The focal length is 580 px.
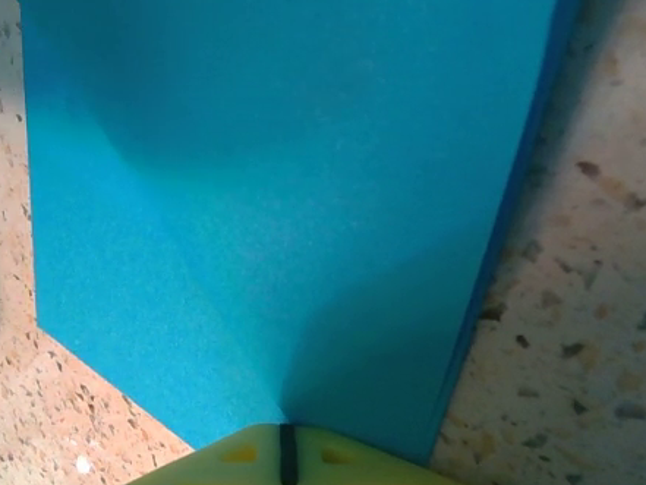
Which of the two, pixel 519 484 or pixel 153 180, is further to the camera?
pixel 153 180

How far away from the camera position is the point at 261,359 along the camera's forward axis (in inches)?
3.57

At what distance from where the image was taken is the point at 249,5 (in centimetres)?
7.2

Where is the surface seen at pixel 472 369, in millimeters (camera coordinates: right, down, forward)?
(18, 16, 72)

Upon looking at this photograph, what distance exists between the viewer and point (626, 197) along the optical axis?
5.7 cm

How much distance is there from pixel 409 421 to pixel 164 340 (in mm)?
49

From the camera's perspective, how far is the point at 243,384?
0.095m

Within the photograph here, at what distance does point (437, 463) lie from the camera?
0.259 ft

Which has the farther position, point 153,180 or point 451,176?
point 153,180

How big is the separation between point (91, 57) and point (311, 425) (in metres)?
0.070

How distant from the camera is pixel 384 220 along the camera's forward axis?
0.231ft

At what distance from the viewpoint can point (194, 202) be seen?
89 millimetres

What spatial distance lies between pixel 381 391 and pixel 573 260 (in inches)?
1.23

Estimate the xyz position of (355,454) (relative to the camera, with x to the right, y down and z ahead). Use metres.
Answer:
(0.004, 0.029, 0.079)

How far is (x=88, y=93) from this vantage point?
0.097 m

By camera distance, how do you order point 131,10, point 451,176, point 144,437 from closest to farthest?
point 451,176 → point 131,10 → point 144,437

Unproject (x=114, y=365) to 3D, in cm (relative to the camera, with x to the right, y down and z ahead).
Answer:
(-4.4, 2.6, 11.8)

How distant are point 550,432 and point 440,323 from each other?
0.058ft

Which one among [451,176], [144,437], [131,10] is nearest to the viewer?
[451,176]

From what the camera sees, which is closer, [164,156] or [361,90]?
[361,90]

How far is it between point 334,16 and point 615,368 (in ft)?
0.162

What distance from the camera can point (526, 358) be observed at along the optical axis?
0.068 m
